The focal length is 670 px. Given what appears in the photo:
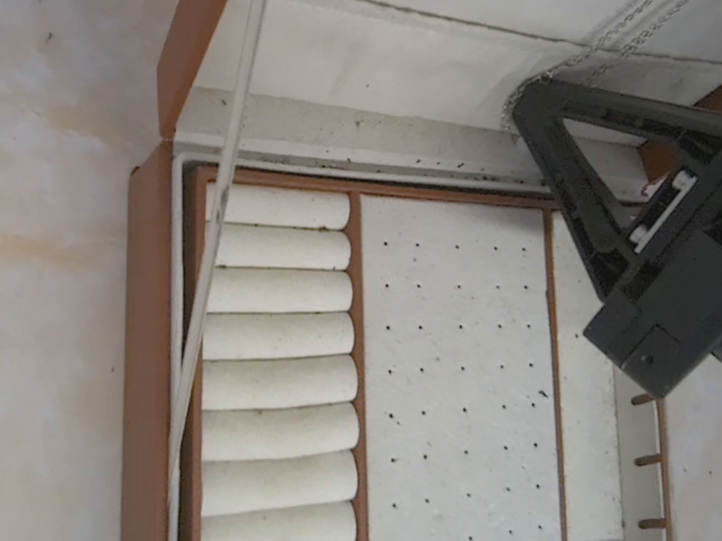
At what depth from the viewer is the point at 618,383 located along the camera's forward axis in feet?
1.048

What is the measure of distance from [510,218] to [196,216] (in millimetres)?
134

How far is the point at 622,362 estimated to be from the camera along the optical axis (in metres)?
0.203

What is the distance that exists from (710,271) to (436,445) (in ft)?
0.349

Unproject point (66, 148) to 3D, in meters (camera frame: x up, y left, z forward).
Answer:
(0.045, 0.118, 0.251)

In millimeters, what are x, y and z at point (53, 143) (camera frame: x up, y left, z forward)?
(47, 122, 248)

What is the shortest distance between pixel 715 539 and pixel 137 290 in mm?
356

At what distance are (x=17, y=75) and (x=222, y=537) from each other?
0.580 feet

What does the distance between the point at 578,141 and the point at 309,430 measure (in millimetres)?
148

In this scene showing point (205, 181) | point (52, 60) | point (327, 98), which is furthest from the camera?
point (52, 60)

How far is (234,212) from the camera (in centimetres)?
21.5

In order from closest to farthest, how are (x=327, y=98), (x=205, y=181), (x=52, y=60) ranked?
(x=205, y=181) → (x=327, y=98) → (x=52, y=60)

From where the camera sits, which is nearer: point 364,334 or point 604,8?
point 604,8

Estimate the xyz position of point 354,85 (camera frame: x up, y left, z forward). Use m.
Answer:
(0.058, 0.003, 0.223)

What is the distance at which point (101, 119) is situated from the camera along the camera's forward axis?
0.259 metres

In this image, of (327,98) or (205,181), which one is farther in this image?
(327,98)

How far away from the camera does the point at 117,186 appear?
26.1 centimetres

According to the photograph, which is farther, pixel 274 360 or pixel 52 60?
pixel 52 60

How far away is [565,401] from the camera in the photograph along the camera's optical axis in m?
0.295

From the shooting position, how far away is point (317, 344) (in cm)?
22.7

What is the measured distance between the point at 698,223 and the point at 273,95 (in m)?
0.128

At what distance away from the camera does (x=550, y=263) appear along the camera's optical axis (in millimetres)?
287

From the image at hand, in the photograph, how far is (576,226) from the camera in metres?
0.235
